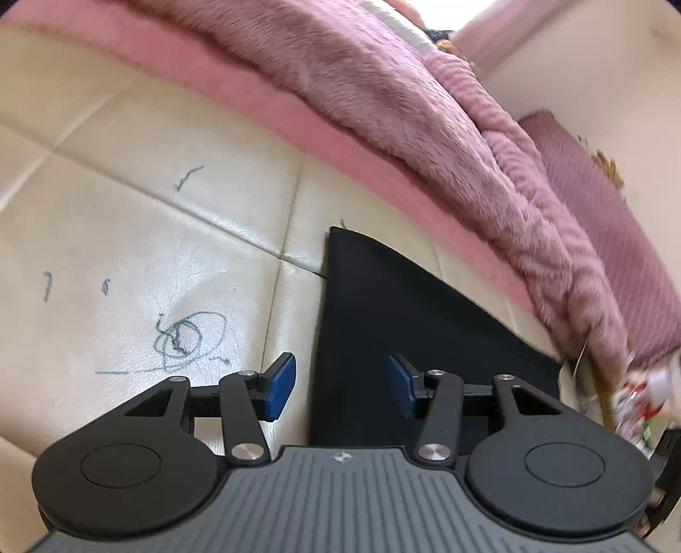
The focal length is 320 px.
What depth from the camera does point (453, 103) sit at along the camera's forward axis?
3.595 feet

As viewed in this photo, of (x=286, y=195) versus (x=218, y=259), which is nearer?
(x=218, y=259)

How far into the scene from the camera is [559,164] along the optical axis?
1.547 meters

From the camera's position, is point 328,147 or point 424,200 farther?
point 424,200

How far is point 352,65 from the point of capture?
32.0 centimetres

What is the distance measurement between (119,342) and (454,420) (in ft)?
0.504

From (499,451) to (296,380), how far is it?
14.6 cm

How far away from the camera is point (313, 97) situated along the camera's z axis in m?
0.333

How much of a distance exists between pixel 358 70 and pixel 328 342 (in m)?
0.323

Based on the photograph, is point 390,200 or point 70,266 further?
point 390,200

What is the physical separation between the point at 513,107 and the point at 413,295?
2.415m

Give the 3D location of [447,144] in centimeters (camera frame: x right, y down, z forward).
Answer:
(15.2, -19.8, 40.3)

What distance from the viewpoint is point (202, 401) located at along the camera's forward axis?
0.087 metres

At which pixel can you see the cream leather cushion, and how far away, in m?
[128,255], 0.154 m

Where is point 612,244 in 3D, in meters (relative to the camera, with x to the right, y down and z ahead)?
(1.361, -0.195, 1.144)

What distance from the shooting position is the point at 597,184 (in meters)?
1.313

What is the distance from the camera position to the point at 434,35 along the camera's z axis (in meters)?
1.692

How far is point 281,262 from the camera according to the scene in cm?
22.7
